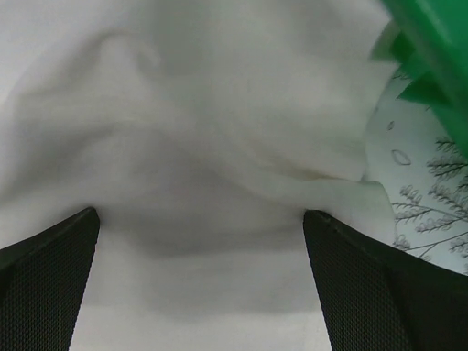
Question: Is the gripper lined up with the cloth seen at (198,104) to within 2 cm? (yes/no)
Answer: no

Question: How far forward of the tool tip is the cloth seen at (198,104), along the tool axis? Answer in a sentence.
Answer: Only counting the approach direction, the cloth seen at (198,104) is forward of the fingertip plane by 2.8 cm.

